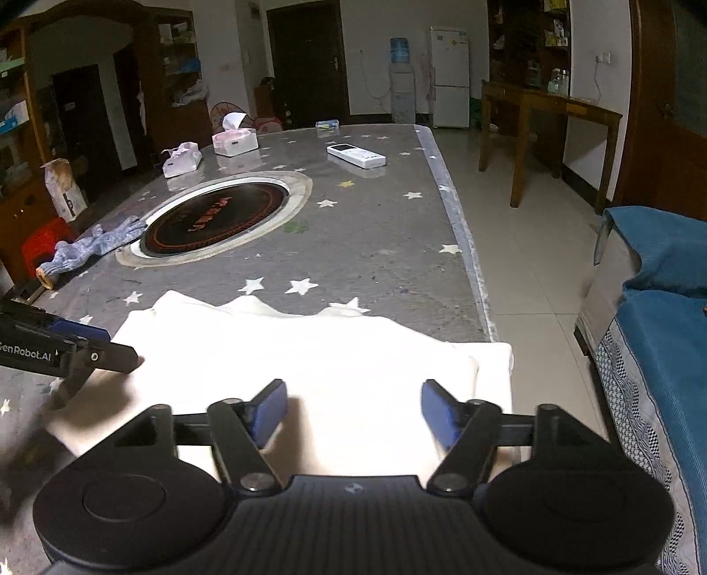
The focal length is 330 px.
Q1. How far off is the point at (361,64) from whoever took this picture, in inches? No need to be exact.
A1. 144in

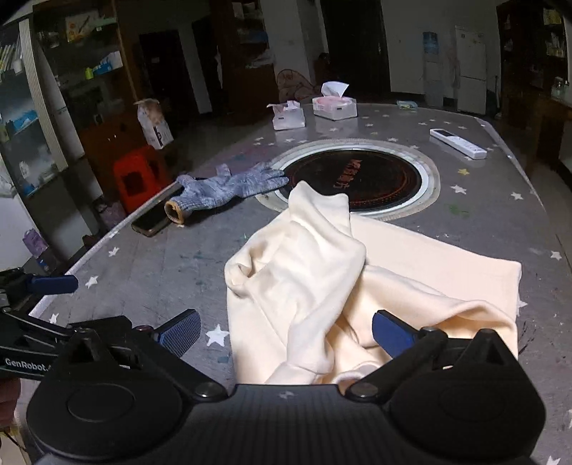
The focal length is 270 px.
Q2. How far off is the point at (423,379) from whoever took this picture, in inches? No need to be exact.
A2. 2in

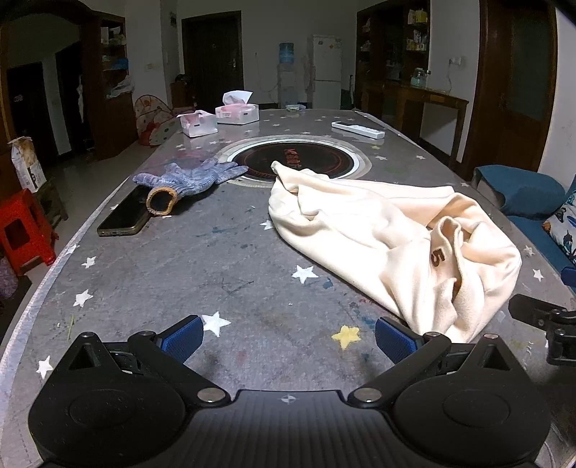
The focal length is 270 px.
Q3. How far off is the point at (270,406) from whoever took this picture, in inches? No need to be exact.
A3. 2in

